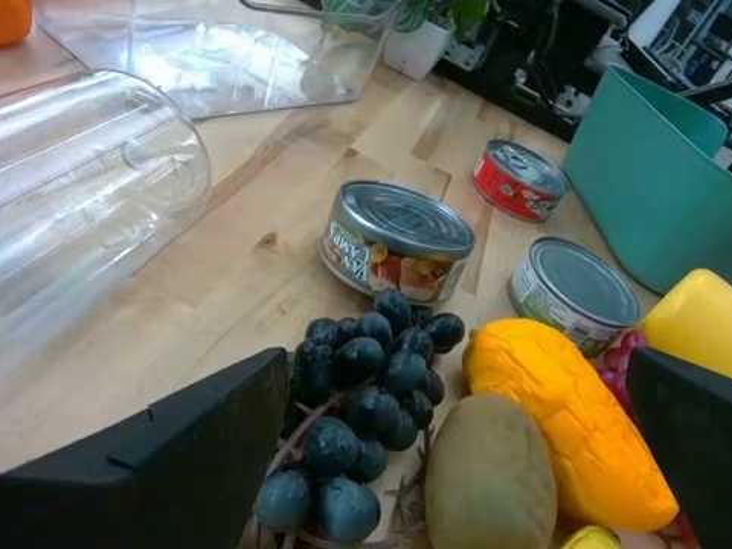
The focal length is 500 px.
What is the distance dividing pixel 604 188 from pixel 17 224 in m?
0.471

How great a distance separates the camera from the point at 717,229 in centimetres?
36.9

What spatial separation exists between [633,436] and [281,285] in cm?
18.2

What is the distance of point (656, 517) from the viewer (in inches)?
7.27

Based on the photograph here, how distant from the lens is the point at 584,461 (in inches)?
7.67

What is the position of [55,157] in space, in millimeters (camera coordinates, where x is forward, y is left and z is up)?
(191, 112, 42)

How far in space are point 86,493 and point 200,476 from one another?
22mm

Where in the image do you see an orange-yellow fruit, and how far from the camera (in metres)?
(566, 414), 0.202 metres

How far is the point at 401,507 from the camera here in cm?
19.2

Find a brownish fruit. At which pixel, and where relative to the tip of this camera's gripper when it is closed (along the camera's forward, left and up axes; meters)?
[490, 467], offset (0.063, -0.023, -0.048)

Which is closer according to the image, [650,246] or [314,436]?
[314,436]

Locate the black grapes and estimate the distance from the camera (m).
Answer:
(368, 391), 0.184 m

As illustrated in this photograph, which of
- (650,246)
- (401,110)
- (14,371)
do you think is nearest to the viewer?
(14,371)

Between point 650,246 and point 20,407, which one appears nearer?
point 20,407

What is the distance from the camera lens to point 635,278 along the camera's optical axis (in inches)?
17.02

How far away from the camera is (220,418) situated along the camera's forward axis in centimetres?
7.9

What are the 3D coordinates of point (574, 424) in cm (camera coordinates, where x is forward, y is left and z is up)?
(20.0, -8.8, -6.4)

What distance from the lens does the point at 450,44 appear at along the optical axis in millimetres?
643

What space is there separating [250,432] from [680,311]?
29.3 cm

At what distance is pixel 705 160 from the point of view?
35.8 cm
